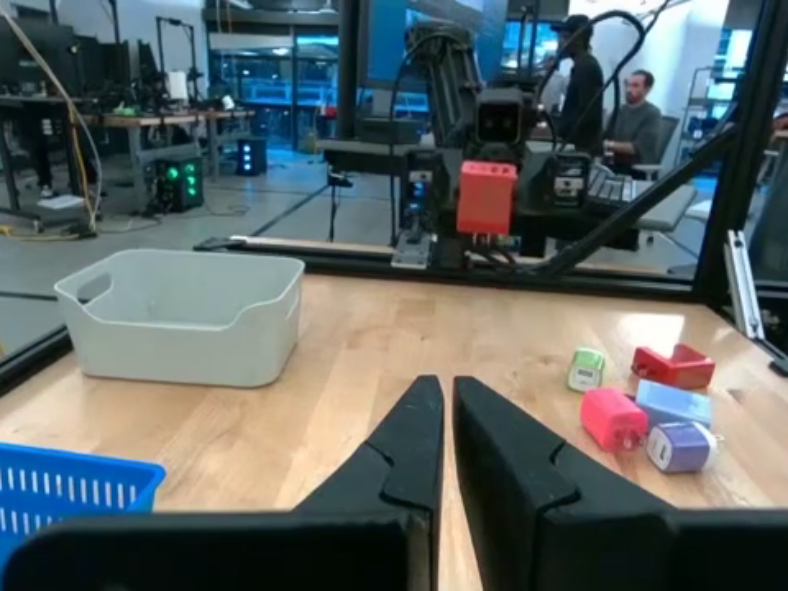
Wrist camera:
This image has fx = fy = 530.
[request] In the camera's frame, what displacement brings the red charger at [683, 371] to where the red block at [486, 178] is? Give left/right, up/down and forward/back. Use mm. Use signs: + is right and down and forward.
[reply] -200, -180, -37
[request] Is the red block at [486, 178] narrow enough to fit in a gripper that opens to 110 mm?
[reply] yes
